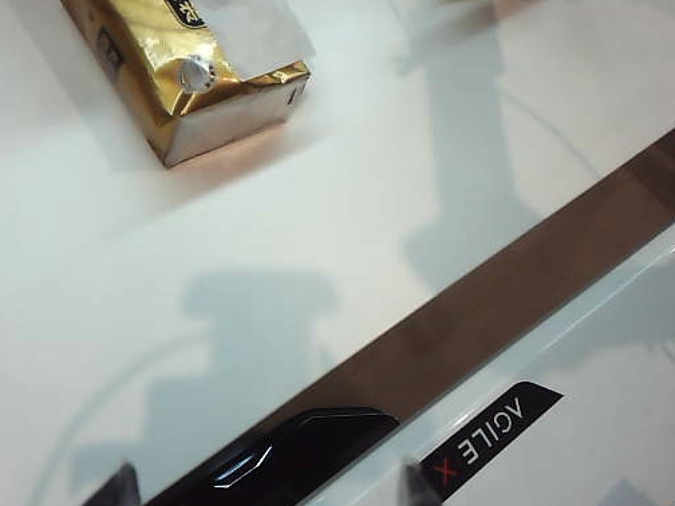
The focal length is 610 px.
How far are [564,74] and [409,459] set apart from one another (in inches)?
14.80

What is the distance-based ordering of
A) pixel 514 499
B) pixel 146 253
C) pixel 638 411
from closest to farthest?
pixel 146 253 < pixel 514 499 < pixel 638 411

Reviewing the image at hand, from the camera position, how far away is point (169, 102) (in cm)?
34.7

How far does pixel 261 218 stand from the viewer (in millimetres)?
402

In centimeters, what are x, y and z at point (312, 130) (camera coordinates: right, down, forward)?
(-1.8, -8.9, 43.9)

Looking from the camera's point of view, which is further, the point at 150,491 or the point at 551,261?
the point at 551,261

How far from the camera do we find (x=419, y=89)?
0.49 meters

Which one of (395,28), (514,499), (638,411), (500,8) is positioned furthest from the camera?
(500,8)

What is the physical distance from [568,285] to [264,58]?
0.30 m

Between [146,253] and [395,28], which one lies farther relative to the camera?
[395,28]

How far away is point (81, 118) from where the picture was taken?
0.38m

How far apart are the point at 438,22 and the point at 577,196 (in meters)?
0.19

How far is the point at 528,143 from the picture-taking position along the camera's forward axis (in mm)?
512

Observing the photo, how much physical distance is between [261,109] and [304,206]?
2.80 inches

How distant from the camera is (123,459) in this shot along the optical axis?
1.070 ft

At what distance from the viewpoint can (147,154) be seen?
0.39 meters

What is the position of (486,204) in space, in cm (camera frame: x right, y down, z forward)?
(11.6, -3.8, 47.4)

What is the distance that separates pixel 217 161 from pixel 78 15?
0.409 ft

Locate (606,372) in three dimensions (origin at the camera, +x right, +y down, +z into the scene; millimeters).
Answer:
(201, 90, 463)

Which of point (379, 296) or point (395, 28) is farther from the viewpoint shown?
point (395, 28)

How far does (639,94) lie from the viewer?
58.6 centimetres

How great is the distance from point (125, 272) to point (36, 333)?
5.7cm

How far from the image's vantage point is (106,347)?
34.2cm
